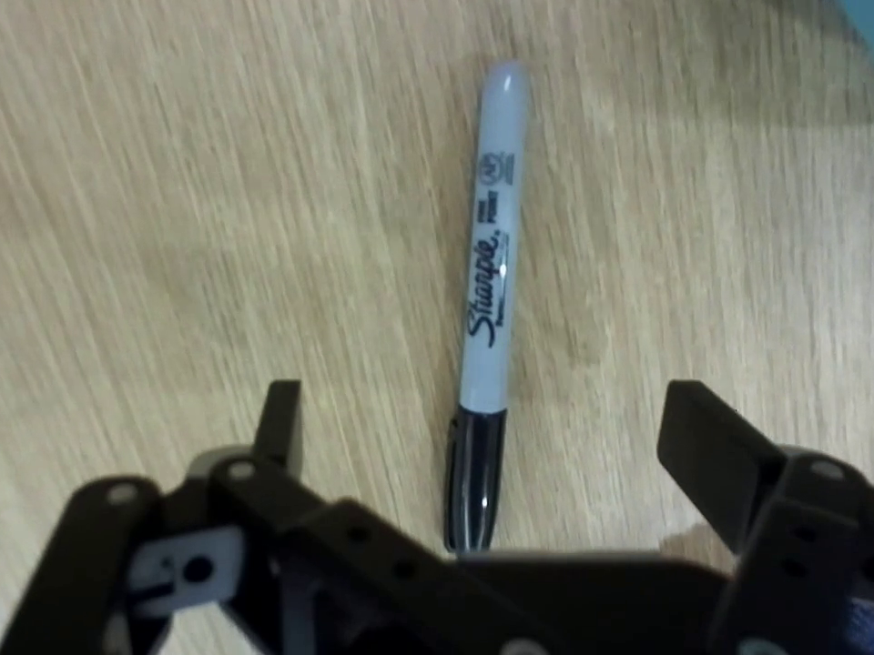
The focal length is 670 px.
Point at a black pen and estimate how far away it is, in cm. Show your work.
Pixel: (480, 417)
Opposite edges: (466, 305), (512, 309)
Size in the image = √((512 - 466)² + (309 - 305)²) = 46 px
Physical size ≈ 1.2 cm
Depth = focal length · physical size / size in the image = 670 · 1.2 / 46 = 17.5 cm
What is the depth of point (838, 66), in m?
0.16
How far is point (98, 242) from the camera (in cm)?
17.7
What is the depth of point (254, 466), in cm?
11.7
